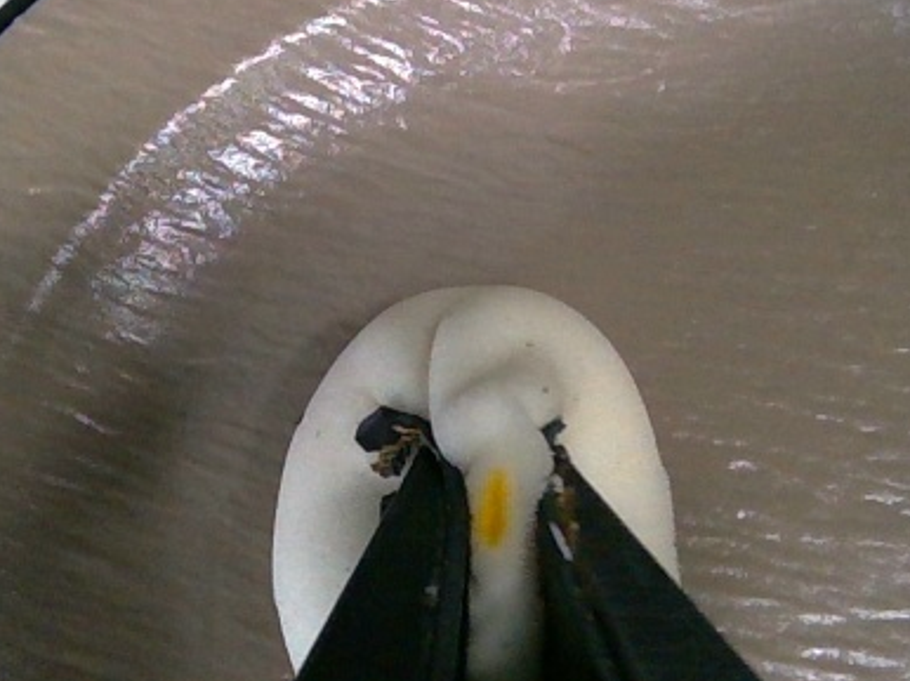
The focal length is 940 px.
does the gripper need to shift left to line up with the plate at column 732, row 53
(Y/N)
N
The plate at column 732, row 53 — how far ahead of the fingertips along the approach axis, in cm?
approximately 5.6 cm
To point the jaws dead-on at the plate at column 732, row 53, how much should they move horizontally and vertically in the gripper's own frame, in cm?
right 4.0 cm; up 3.0 cm
